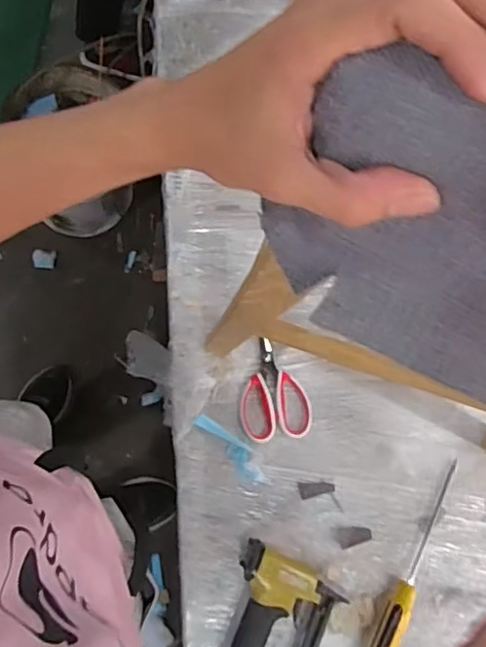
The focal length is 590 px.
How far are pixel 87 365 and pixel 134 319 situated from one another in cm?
16.1

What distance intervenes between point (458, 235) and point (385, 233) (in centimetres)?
2.7

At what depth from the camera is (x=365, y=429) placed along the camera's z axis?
88.2cm

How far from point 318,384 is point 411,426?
0.471ft

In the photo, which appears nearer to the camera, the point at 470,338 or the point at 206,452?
the point at 470,338

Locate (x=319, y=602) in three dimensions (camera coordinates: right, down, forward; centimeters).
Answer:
(9.4, 35.8, 81.3)

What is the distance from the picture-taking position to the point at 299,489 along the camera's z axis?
2.799 ft

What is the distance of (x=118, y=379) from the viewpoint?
143.0 cm

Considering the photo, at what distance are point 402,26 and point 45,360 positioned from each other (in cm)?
134.1

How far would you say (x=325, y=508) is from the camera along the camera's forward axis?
854 millimetres

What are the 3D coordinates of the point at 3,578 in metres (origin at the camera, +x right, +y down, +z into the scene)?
(-0.116, 0.121, 0.281)

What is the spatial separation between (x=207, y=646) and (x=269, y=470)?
23.6 centimetres

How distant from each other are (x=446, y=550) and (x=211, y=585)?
0.325 metres

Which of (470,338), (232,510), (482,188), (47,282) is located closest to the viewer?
(482,188)

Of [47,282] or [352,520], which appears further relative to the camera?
[47,282]

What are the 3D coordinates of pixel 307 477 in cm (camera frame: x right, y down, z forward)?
(8.4, 21.1, 85.9)

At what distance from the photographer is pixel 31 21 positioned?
5.149 ft

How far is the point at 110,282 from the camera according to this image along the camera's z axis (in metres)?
1.469

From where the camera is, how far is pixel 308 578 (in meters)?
0.804

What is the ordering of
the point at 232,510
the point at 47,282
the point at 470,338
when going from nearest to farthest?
1. the point at 470,338
2. the point at 232,510
3. the point at 47,282

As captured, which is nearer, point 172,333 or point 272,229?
point 272,229

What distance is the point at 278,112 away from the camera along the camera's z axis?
0.737ft

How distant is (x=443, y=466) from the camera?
0.887 m
